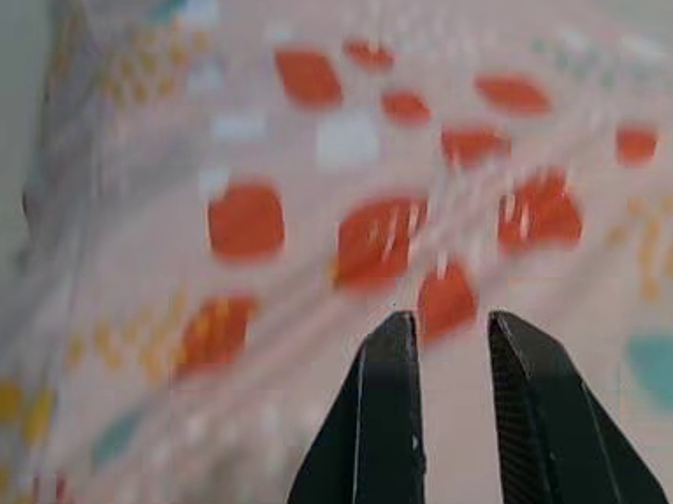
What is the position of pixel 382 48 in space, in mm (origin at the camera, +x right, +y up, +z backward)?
(20, 91, -317)

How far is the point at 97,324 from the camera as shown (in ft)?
0.773

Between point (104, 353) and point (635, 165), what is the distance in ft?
0.661

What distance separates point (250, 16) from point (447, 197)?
142 millimetres

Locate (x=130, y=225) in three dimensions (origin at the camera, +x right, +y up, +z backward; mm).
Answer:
(-70, 9, -253)

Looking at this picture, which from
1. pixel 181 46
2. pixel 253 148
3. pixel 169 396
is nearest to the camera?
pixel 169 396

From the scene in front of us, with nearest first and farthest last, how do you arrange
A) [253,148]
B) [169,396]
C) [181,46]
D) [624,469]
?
1. [624,469]
2. [169,396]
3. [253,148]
4. [181,46]

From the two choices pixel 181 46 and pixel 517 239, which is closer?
pixel 517 239

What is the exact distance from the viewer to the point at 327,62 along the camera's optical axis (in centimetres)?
30.5

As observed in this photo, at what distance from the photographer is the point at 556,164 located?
26.3 cm

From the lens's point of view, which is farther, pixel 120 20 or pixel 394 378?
pixel 120 20

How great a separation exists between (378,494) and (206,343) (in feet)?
0.517

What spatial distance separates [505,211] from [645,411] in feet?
0.266

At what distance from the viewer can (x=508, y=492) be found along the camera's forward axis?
0.094 m

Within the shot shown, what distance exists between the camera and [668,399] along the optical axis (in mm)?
209

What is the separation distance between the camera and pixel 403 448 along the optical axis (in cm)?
7.8

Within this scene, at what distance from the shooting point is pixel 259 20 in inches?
12.95

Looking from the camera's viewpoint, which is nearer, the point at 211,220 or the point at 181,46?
the point at 211,220

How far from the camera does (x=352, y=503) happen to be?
7.4cm

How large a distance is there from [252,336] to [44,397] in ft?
0.218

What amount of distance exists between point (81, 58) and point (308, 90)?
0.148m

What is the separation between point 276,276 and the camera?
23.5cm

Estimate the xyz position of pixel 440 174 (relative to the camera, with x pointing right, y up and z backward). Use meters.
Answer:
(0.038, 0.028, -0.259)
